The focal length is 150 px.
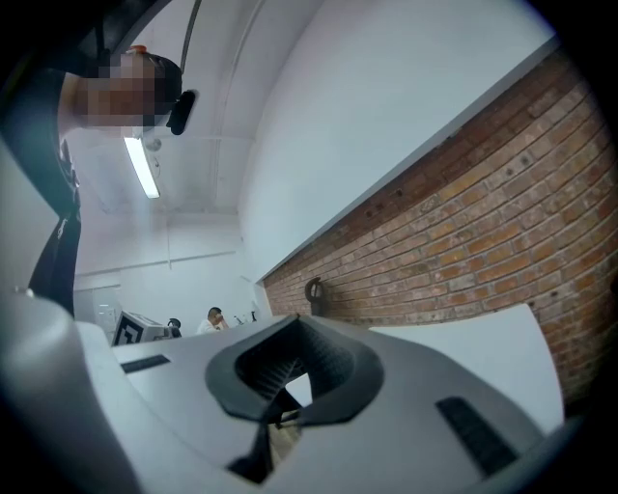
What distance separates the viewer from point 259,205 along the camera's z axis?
173.5cm

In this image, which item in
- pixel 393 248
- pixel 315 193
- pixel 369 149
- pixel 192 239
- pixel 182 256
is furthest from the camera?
pixel 192 239

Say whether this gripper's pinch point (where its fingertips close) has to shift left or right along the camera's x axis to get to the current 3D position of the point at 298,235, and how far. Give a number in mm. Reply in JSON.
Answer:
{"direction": "left", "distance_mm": 48}

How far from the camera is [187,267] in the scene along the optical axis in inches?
81.25

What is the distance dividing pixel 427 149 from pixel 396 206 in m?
0.29

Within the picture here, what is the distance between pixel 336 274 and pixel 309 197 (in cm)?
56.9

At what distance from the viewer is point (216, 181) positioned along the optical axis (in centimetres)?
210.0

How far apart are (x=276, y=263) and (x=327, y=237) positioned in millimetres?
712

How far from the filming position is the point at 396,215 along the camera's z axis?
2.090ft

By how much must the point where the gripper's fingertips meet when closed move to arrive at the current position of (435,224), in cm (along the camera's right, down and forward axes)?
(55.0, -14.2, 39.0)

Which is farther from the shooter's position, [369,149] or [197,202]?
[197,202]

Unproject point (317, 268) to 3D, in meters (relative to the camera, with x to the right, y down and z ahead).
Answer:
(0.092, 0.194, 1.207)

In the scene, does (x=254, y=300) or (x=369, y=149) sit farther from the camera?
(x=254, y=300)

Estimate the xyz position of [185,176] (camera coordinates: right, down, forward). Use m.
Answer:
(-1.824, -1.056, 1.726)

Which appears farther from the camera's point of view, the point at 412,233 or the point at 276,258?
the point at 276,258

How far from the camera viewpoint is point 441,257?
48.3 cm

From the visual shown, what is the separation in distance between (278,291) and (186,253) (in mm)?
1777

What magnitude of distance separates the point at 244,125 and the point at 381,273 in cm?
213.5

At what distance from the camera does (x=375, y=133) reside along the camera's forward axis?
20.15 inches

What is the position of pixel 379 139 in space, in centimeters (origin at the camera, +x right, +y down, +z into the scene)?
(31.2, -45.0, 50.1)

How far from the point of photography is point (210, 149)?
5.029 ft

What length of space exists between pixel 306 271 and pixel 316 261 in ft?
0.63

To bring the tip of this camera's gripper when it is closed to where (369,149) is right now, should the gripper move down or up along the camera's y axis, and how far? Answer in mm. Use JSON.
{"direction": "up", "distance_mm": 481}

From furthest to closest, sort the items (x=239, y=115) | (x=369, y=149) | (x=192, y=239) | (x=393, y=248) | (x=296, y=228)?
(x=192, y=239), (x=239, y=115), (x=296, y=228), (x=393, y=248), (x=369, y=149)

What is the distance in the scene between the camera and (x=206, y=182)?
202.2 centimetres

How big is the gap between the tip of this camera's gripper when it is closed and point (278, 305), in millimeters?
2165

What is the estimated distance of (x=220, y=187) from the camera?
2253 millimetres
